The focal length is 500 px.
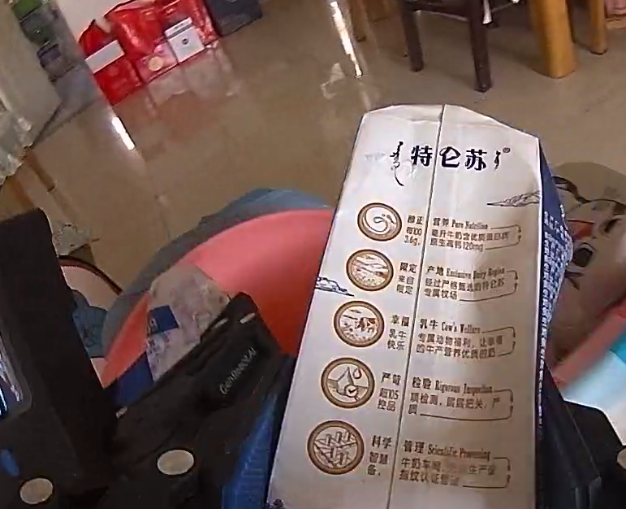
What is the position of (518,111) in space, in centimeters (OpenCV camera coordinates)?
(52.6, -37.5, 118.6)

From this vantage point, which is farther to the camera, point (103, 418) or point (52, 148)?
point (52, 148)

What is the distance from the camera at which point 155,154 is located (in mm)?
1965

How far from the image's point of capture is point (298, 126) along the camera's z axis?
1.632m

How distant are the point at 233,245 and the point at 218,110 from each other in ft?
5.822

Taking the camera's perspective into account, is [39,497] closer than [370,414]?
Yes

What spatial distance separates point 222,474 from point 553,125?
1.239m

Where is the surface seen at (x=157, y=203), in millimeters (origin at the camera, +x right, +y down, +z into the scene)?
(-538, -167, 1651)

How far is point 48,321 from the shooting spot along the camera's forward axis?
13.0 cm

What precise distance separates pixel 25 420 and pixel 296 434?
0.082m

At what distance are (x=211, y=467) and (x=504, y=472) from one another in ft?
0.180

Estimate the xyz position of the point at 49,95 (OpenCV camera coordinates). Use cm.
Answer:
(-213.2, -118.7, 340.5)

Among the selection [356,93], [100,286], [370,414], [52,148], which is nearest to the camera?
[370,414]

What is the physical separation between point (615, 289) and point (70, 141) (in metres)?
2.972

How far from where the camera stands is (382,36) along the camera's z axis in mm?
1886

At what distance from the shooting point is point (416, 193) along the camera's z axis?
0.387ft

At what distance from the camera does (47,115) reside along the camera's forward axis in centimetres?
329.6

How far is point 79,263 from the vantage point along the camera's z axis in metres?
0.718

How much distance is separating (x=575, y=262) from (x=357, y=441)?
0.500 m

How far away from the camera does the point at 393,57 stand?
1.692m

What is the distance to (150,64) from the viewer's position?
2.664 m

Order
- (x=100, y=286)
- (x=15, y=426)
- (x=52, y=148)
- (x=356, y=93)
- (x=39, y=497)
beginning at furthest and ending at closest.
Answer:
(x=52, y=148), (x=356, y=93), (x=100, y=286), (x=15, y=426), (x=39, y=497)

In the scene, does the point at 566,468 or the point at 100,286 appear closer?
the point at 566,468
